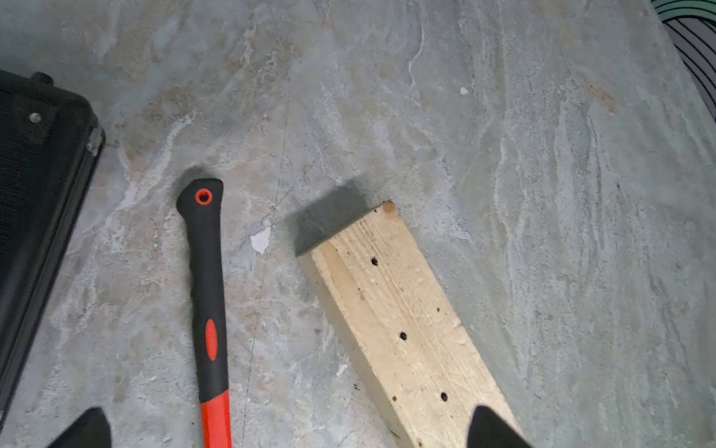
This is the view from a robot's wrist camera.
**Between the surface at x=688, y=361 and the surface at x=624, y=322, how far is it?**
Around 7.9 cm, point to point.

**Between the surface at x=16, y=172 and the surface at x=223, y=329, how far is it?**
Around 16.1 cm, point to point.

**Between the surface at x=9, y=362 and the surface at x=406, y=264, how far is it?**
Around 26.1 cm, point to point.

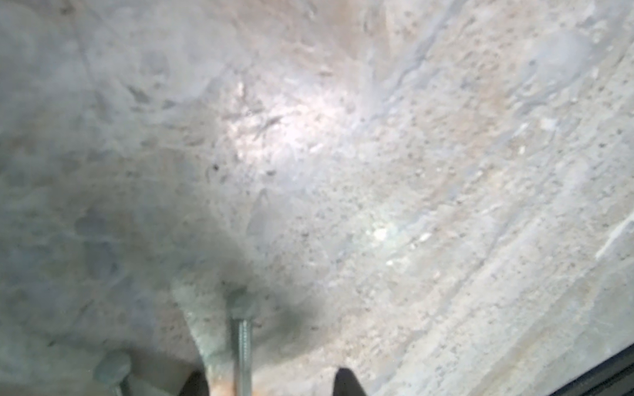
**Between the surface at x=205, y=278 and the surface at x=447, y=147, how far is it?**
Around 6.1 cm, point to point.

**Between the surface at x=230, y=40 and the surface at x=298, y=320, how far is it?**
Around 6.7 cm, point to point.

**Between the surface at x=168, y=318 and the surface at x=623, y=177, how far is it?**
Around 14.1 cm, point to point.

